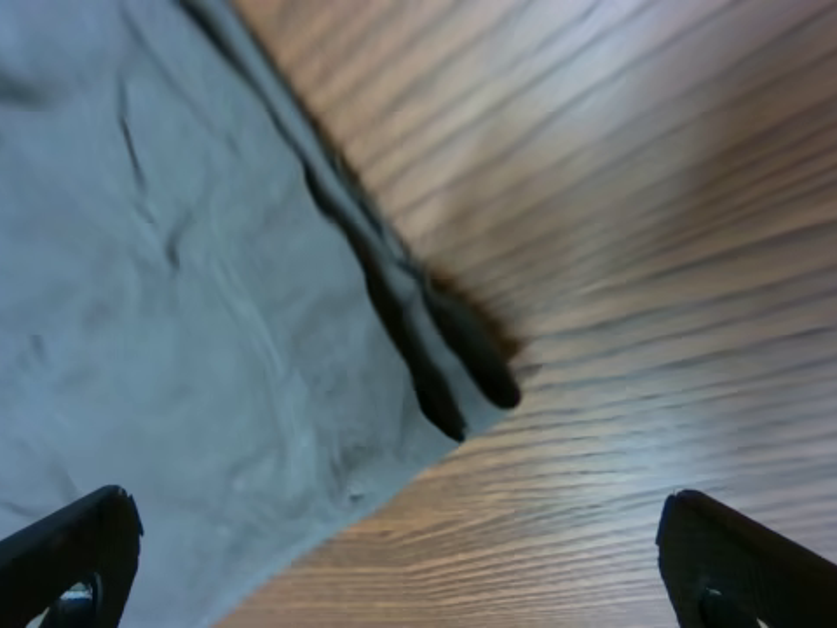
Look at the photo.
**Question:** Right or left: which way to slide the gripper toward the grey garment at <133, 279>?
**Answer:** Left

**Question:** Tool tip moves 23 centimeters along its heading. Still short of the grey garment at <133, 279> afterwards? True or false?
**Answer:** False

